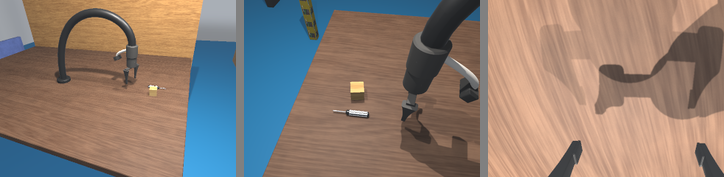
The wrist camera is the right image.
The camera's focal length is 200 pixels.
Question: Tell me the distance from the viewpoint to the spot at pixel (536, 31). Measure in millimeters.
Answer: 162

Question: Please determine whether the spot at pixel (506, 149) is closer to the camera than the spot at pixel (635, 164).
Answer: No.

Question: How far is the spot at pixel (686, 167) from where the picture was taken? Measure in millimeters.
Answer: 184

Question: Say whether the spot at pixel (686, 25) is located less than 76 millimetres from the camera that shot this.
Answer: No.

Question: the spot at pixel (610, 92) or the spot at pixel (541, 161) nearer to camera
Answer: spot at pixel (610, 92)

